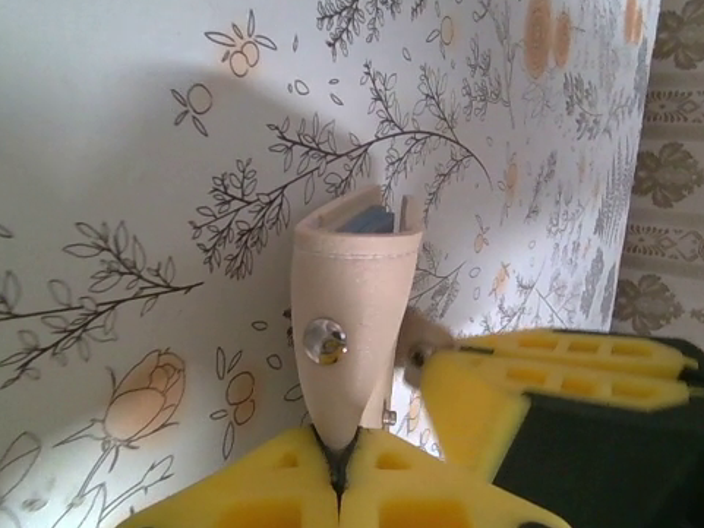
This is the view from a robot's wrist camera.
### Need the farther of point 3,391 and point 504,364 from the camera.
point 504,364

### Find the distance between point 82,313 and the camera. A rough figure will do.
about 0.09 m

### Of point 128,170 and point 315,164, which lies nearer to the camera?
point 128,170

### How far is the card holder at 349,284 from me, looking through this camera? A rough figure will do.
about 0.08 m

### Depth check: which is nearer the camera, point 237,515 or point 296,158?
point 237,515

### Distance from the card holder at 349,284 to point 82,313? A rough figure will do.
about 0.05 m

